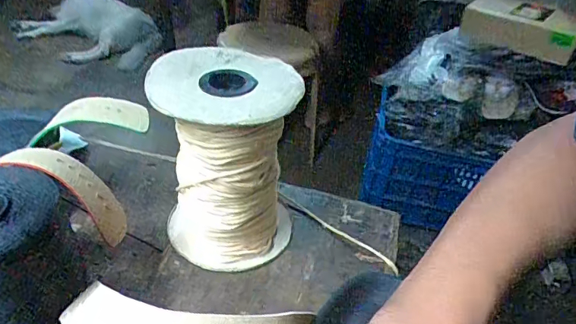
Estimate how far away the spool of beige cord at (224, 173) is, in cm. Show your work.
Opposite edges: (224, 48), (225, 272)
True size ≈ 16.9 cm
Size in pixels = √((225 - 224)² + (272 - 48)²) = 224 px
Focal length ≈ 440 px
Depth = focal length × true size / size in pixels = 440 × 16.9 / 224 = 33.2 cm
